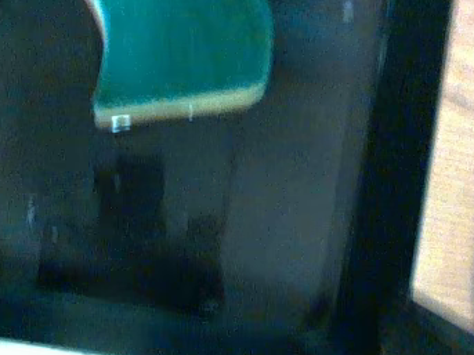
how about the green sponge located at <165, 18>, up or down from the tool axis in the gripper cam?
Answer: Up, in the image.
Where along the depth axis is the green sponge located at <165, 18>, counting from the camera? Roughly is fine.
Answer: I'd estimate 17 centimeters.
